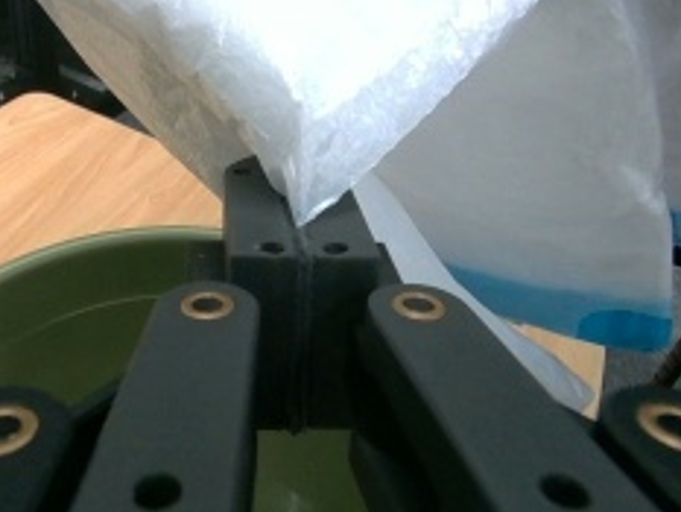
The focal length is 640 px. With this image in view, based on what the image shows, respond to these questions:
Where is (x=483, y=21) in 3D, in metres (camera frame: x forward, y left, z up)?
(0.114, -0.024, 0.041)

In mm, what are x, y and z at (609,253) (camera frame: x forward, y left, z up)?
(218, -84, 1)

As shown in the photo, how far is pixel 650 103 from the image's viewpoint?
0.17m

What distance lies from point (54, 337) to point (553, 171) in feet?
0.61

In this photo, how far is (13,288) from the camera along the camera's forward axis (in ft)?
0.69

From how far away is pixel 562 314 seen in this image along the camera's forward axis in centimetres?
24.6

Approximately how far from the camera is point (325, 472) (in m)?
0.30

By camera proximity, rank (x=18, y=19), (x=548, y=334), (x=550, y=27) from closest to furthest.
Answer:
1. (x=550, y=27)
2. (x=548, y=334)
3. (x=18, y=19)

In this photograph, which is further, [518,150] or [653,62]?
[518,150]

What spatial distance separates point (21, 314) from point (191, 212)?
33.5 centimetres

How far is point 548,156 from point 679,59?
39 millimetres

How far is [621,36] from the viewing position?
0.518ft

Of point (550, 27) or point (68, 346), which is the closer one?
point (550, 27)

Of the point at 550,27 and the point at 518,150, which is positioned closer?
the point at 550,27

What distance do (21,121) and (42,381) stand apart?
0.44 metres

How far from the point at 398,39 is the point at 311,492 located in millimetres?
258

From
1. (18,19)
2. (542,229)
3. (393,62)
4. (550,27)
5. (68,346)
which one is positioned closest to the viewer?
(393,62)

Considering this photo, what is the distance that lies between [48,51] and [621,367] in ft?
5.08

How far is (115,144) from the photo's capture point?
1.951 feet

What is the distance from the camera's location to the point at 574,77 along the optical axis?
17.1cm

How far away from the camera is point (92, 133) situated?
0.60 metres

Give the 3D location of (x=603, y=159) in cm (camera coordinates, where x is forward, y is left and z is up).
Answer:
(19.0, -7.3, 2.7)

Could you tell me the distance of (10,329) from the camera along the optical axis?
0.22 meters
